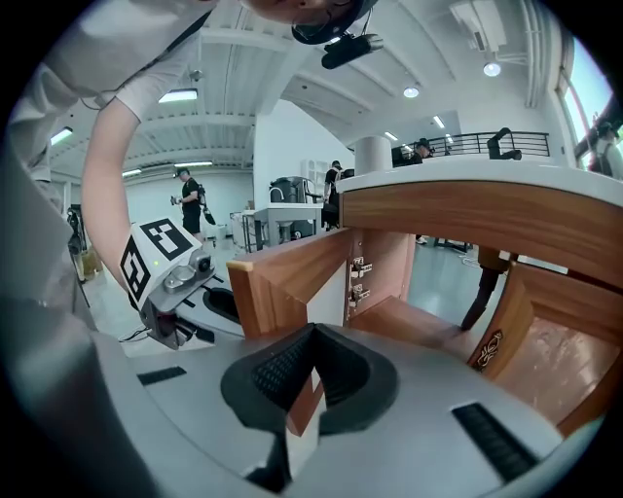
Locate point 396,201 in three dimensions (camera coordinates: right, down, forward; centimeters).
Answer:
(12.7, -8.1, 20.3)

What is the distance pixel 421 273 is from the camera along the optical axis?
94.2 cm

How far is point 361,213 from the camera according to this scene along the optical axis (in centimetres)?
27.0

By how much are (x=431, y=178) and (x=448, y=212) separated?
0.163 feet

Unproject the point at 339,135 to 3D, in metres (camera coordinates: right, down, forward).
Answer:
(0.671, -3.233, 3.341)

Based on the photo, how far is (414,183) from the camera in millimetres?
172

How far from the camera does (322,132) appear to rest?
3.06 meters

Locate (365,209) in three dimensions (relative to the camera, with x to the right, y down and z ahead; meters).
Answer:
(0.095, -0.083, 0.260)

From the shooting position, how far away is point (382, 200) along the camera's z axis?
225 millimetres

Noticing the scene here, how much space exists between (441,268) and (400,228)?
1.24 m

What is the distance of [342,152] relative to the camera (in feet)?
11.15

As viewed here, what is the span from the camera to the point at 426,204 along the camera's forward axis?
0.16 meters

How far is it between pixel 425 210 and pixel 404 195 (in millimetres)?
40

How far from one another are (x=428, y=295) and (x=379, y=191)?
30.17 inches

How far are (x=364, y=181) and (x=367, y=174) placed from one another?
0.044 feet

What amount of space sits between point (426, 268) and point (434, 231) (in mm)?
1160

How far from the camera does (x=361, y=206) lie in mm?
266

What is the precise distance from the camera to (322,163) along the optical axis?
317.4 centimetres
